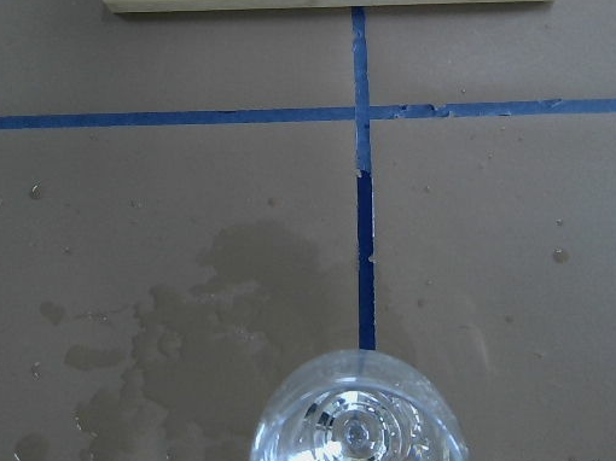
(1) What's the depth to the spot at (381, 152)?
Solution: 38.3 centimetres.
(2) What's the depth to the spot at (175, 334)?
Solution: 37.1 centimetres.
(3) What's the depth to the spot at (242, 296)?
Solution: 37.2 centimetres.
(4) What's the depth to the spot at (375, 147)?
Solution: 38.4 centimetres.
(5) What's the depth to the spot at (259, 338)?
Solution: 36.6 centimetres.
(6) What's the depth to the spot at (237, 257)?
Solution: 37.7 centimetres.
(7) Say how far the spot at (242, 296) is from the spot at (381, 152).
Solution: 13.6 centimetres.
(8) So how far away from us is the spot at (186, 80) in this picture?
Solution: 40.4 centimetres.
